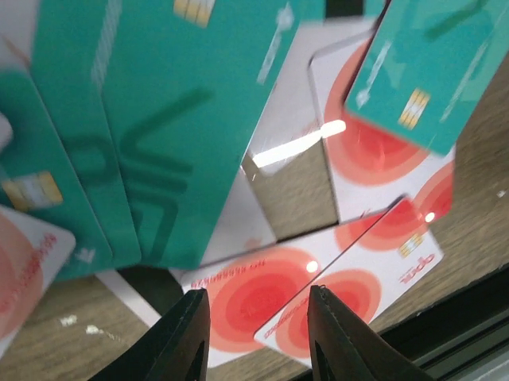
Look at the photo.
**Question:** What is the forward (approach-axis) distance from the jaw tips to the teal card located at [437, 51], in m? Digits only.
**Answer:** 0.037

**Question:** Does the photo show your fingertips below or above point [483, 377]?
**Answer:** above

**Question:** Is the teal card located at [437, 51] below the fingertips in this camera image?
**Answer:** no

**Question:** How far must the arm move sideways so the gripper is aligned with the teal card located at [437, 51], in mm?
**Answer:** right 57

